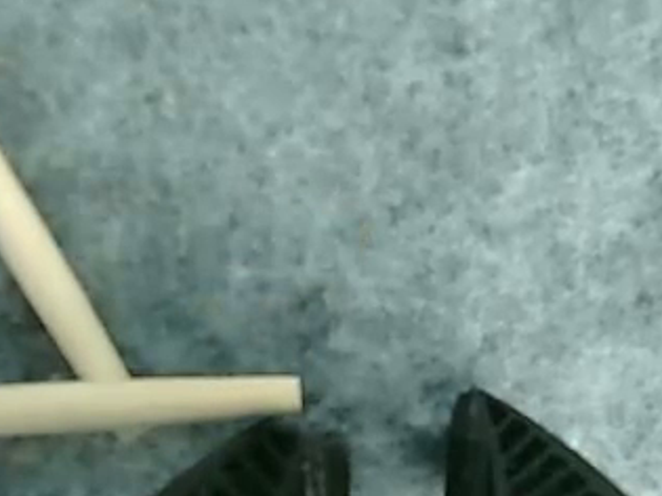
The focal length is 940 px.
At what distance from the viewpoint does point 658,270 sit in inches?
4.52

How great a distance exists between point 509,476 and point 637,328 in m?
0.026

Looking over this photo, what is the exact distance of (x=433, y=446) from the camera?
0.118m

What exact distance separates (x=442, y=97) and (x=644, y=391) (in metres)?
0.045

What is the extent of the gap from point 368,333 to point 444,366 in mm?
10

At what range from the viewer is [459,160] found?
0.373 feet

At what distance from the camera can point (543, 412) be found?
11.8 cm

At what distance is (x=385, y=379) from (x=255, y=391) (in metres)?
0.016

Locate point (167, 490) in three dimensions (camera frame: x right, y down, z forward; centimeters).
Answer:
(-1.7, 2.5, 10.0)

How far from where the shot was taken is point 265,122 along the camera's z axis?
113 millimetres

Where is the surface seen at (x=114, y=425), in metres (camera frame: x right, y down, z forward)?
(-0.024, 0.020, 0.110)

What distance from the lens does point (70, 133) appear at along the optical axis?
0.113 metres

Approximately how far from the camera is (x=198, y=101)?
0.113 meters

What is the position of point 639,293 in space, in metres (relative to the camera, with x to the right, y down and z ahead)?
(0.038, 0.006, 0.115)

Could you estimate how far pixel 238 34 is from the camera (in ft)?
0.367

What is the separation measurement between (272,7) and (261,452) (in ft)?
0.169

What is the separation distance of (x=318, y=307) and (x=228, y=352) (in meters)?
0.012

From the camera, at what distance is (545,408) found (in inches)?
4.62
